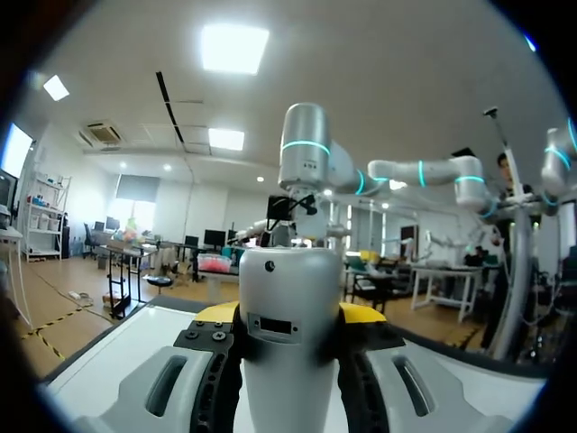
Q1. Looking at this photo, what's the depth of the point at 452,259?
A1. Somewhere near 2.95m.

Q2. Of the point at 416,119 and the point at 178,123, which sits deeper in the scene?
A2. The point at 178,123 is more distant.

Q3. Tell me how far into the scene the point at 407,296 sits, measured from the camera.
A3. Approximately 3.57m.

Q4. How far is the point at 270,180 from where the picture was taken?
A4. That's 4.54m.

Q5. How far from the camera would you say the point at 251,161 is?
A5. Somewhere near 3.73m.

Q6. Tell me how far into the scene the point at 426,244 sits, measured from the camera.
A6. Close to 3.10m.

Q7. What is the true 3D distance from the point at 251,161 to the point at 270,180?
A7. It's about 0.90m.

